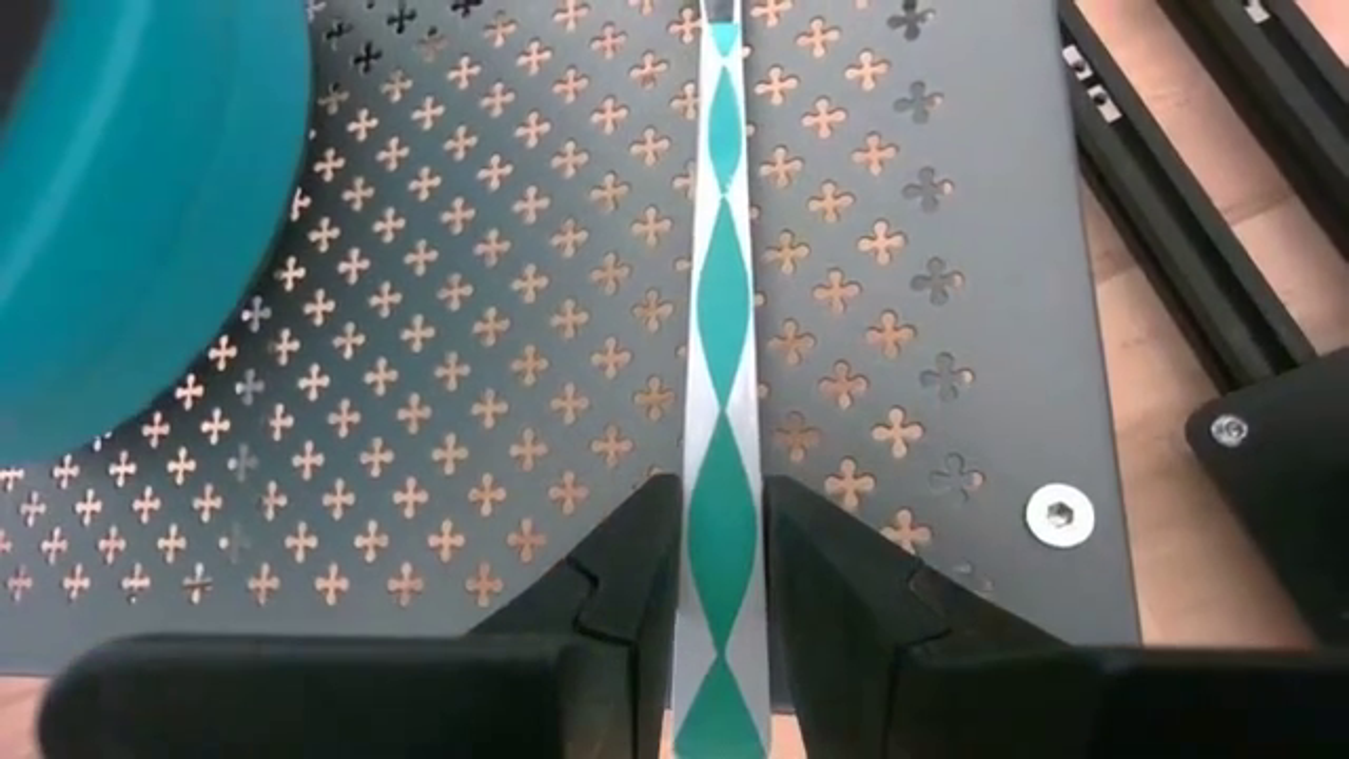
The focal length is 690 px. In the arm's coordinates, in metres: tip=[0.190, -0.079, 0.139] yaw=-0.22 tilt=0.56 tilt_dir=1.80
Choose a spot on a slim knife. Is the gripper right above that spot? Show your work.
Slim knife: at (713, 380)
Where the gripper would land: (735, 499)
Offset right in the image ≈ -0.004 m
Offset up in the image ≈ 0.020 m
Image right, in the arm's axes = (cos(yaw), sin(yaw)) = (cos(-0.22), sin(-0.22)) = (0.976, -0.218)
Image up, in the arm's axes = (-sin(yaw), cos(yaw)) = (0.218, 0.976)
Move = offset right · image right + offset up · image up = -0.004 · (0.976, -0.218) + 0.020 · (0.218, 0.976) = (0.000, 0.020) m
Target = tip + move = (0.190, -0.079) + (0.000, 0.020) = (0.190, -0.059) m
Length of the move = √(0.000² + 0.020²) = 0.02000 m
Lined up (within 0.02 m)? 0.02000 ≥ 0.02, so no
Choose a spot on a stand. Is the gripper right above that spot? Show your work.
Stand: at (886, 275)
Where the gripper would land: (735, 499)
Offset right in the image ≈ 0.024 m
Offset up in the image ≈ 0.037 m
Image right, in the arm's axes = (cos(yaw), sin(yaw)) = (cos(-0.22), sin(-0.22)) = (0.976, -0.218)
Image up, in the arm's axes = (-sin(yaw), cos(yaw)) = (0.218, 0.976)
Move = offset right · image right + offset up · image up = 0.024 · (0.976, -0.218) + 0.037 · (0.218, 0.976) = (0.031, 0.031) m
Target = tip + move = (0.190, -0.079) + (0.031, 0.031) = (0.221, -0.048) m
Length of the move = √(0.031² + 0.031²) = 0.044 m
Lined up (within 0.02 m)? 0.044 ≥ 0.02, so no
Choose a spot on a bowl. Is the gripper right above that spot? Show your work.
Bowl: at (127, 211)
Where the gripper would land: (735, 499)
Offset right in the image ≈ -0.083 m
Offset up in the image ≈ 0.042 m
Image right, in the arm's axes = (cos(yaw), sin(yaw)) = (cos(-0.22), sin(-0.22)) = (0.976, -0.218)
Image up, in the arm's axes = (-sin(yaw), cos(yaw)) = (0.218, 0.976)
Move = offset right · image right + offset up · image up = -0.083 · (0.976, -0.218) + 0.042 · (0.218, 0.976) = (-0.072, 0.059) m
Target = tip + move = (0.190, -0.079) + (-0.072, 0.059) = (0.118, -0.020) m
Length of the move = √((-0.072)² + 0.059²) = 0.093 m
Lined up (within 0.02 m)? 0.093 ≥ 0.02, so no
